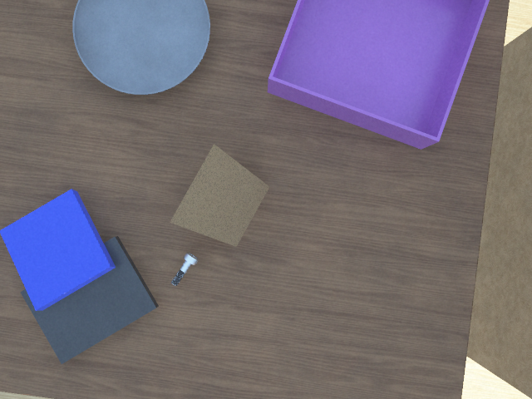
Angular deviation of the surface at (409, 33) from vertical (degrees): 90
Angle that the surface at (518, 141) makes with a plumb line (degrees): 0
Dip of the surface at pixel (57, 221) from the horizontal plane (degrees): 11
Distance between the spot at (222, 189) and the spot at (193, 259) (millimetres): 101
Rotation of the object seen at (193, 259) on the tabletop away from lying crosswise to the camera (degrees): 56
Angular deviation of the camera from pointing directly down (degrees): 2
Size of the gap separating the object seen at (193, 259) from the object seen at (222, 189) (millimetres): 29
